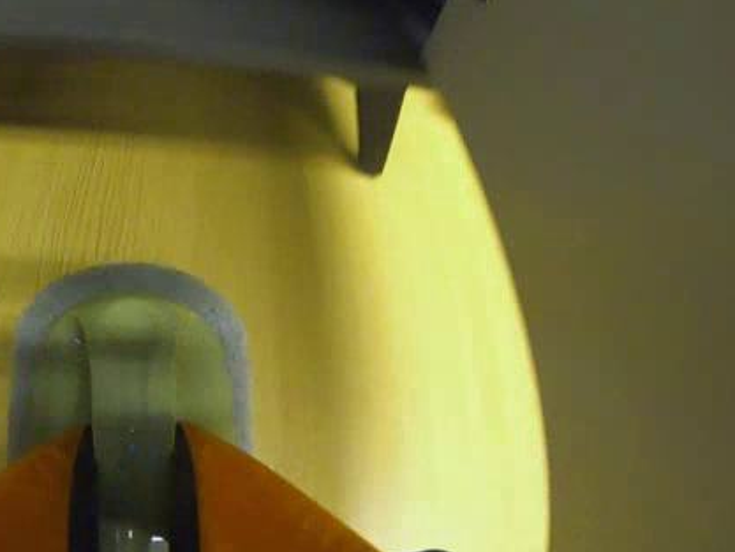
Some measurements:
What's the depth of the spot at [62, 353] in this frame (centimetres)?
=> 14.8 cm
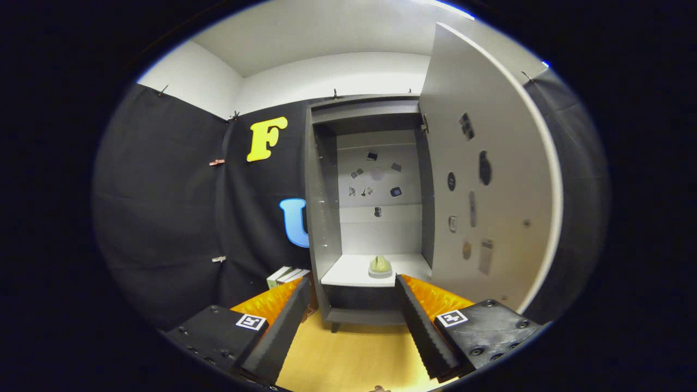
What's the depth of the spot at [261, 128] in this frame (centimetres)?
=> 96.2 cm
